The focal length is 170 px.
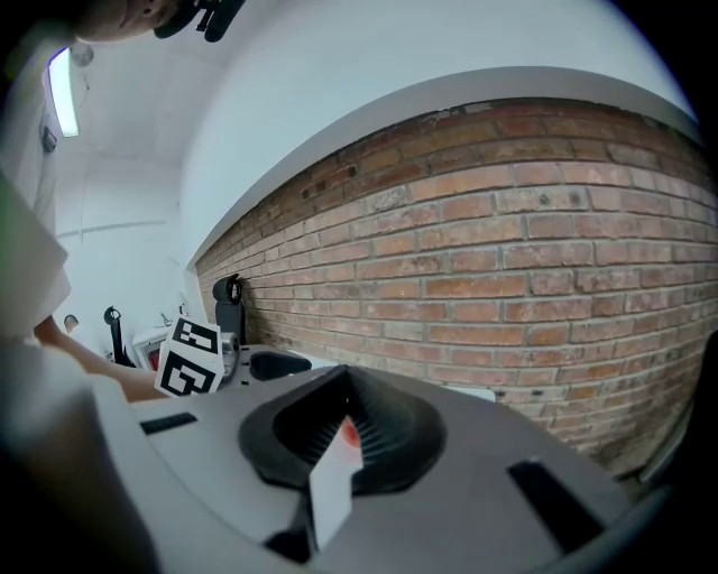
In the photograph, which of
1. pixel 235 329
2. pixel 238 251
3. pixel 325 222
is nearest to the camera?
pixel 325 222

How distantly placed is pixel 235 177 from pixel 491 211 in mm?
852

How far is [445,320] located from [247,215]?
98.2 centimetres

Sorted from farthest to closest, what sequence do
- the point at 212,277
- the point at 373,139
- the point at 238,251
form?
the point at 212,277
the point at 238,251
the point at 373,139

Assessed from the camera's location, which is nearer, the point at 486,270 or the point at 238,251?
the point at 486,270

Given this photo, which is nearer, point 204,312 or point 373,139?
point 373,139

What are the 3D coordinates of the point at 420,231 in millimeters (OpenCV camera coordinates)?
(150, -128, 376)

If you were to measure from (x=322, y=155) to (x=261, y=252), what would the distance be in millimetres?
530

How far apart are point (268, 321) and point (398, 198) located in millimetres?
814

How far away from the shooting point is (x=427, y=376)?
423mm

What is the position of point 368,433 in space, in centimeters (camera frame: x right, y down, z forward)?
(0.7, 8.7, 8.2)

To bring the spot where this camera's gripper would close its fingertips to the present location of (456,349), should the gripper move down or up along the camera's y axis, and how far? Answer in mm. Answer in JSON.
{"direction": "down", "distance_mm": 104}

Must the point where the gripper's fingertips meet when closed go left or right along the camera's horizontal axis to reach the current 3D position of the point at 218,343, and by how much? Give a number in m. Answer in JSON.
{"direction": "left", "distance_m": 0.160}

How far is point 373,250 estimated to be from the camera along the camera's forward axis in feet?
1.474

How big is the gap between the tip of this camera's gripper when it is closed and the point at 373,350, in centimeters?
42.9

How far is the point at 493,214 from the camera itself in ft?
0.932

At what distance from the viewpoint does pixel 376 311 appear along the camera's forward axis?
0.476 meters

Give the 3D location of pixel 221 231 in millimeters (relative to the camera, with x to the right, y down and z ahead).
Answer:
(-807, -328, 838)

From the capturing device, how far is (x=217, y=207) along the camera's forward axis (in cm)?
66.9

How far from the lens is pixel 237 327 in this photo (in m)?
0.735

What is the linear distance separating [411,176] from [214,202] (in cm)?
94.7

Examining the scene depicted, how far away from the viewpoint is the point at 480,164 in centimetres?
27.0

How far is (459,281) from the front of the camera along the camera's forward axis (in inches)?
13.71

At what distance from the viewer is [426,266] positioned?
0.382 metres

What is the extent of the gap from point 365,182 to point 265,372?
488 mm

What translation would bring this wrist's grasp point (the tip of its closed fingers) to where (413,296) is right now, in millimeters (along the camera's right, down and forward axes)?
(150, -27, 306)

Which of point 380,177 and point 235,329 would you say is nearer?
point 380,177
